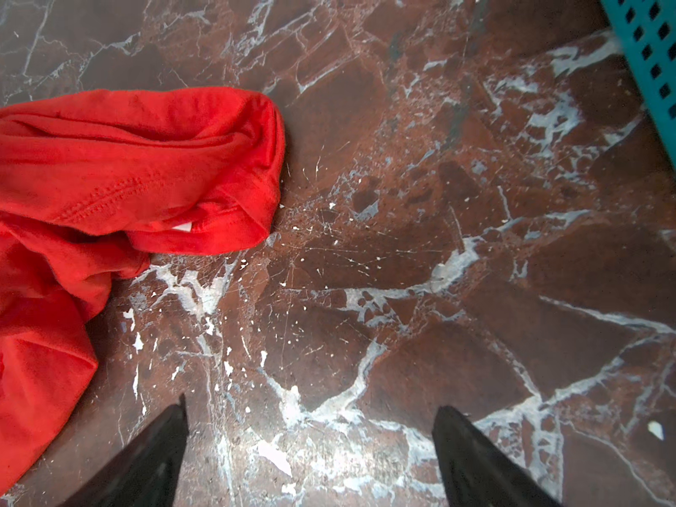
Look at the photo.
Prompt: camera distance: the point at [481, 279] less than the point at [60, 441]? Write 1 for yes and 0 for no.
Response: 1

Prompt: camera distance: the point at [593, 401] less than the point at [446, 455]? Write 1 for yes and 0 for no.
Response: 0

Prompt: Depth of the point at [42, 163] from the viewer?
Response: about 14.4 centimeters

